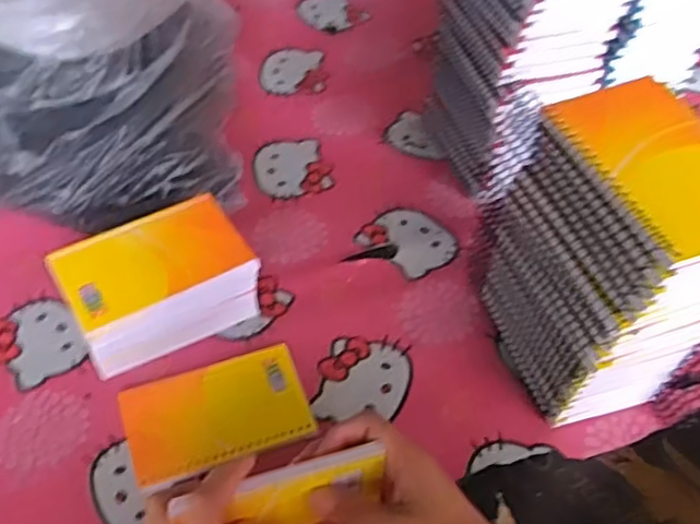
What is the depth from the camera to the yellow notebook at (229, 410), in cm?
51.3
